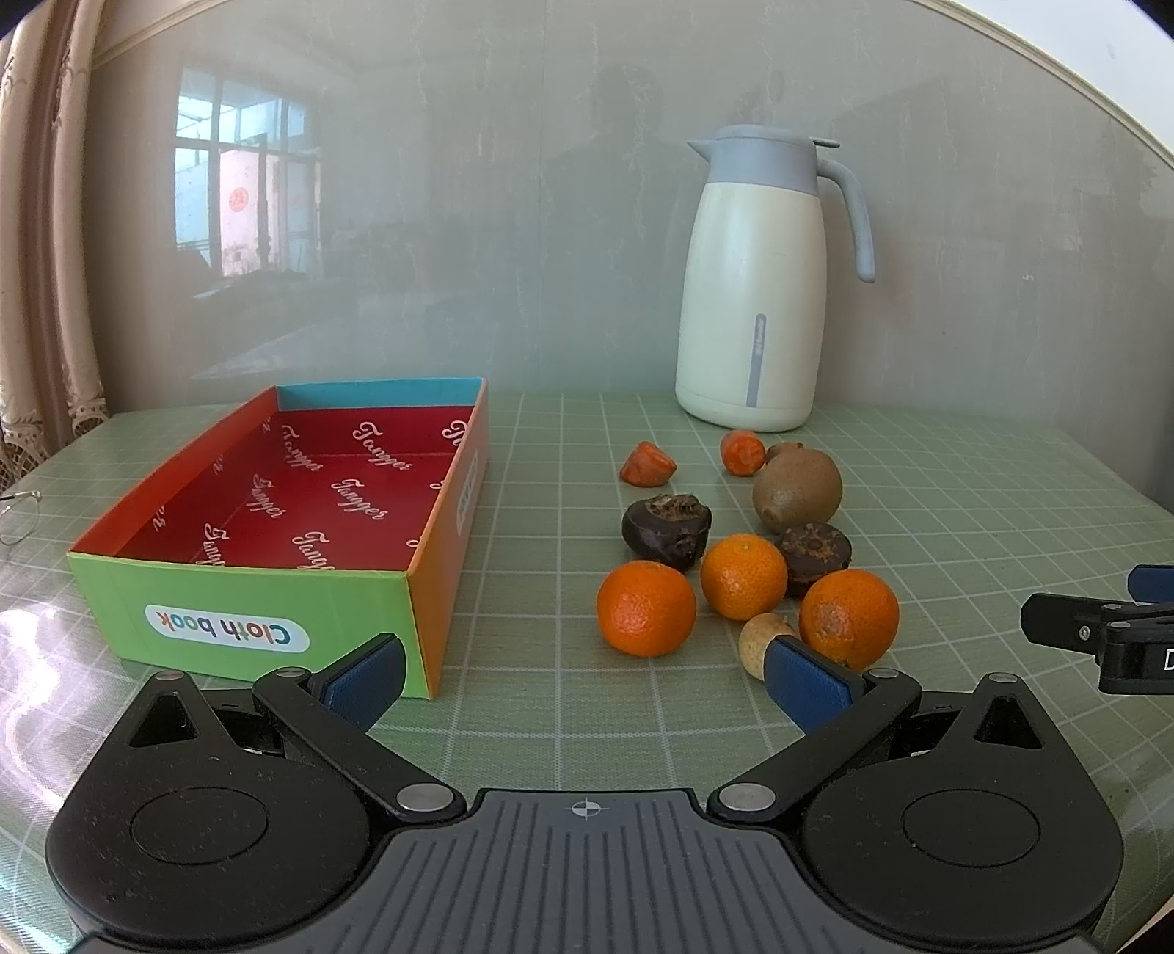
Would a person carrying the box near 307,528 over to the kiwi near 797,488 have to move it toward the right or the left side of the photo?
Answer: right
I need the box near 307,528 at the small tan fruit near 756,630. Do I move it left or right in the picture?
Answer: right
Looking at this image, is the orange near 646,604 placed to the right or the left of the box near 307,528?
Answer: right
